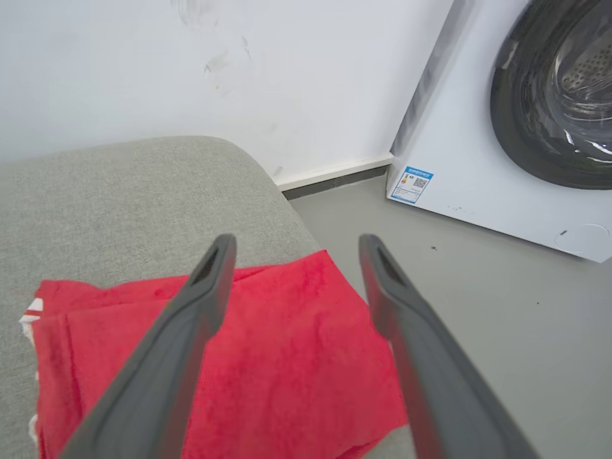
Input: If I'm looking through this camera, how far away is the spot at (597, 88)? Use a full sentence.
Output: From where the picture was taken, the spot at (597, 88) is about 24.5 in away.
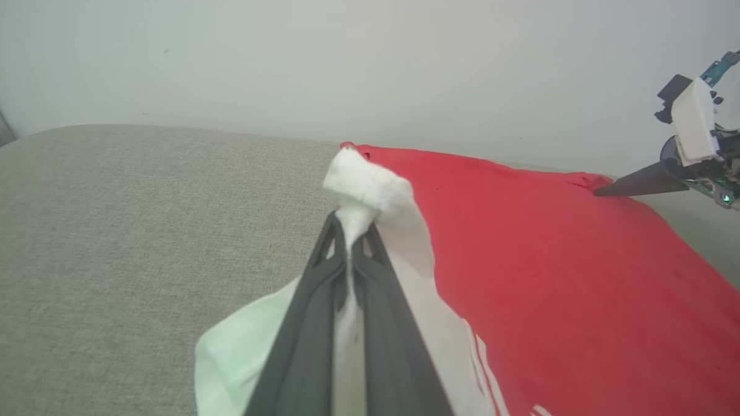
Input: If I'm looking through this camera, how far away is the spot at (183, 373)? Use a full sentence.
Output: From where the picture was taken, the spot at (183, 373) is about 6.0 in away.
